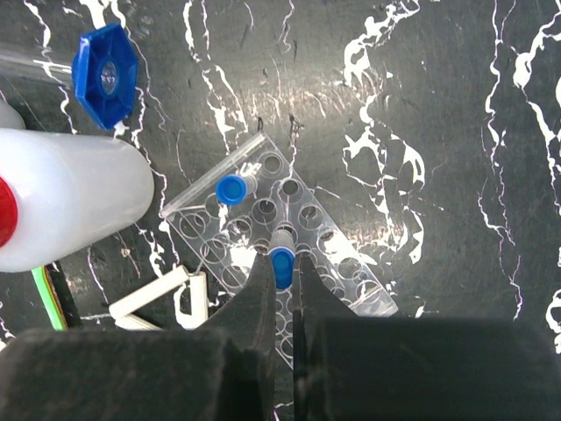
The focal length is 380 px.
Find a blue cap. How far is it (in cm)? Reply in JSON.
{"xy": [104, 61], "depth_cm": 20.3}
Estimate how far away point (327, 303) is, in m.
0.094
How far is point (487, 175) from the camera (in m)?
0.250
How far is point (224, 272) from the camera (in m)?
0.257
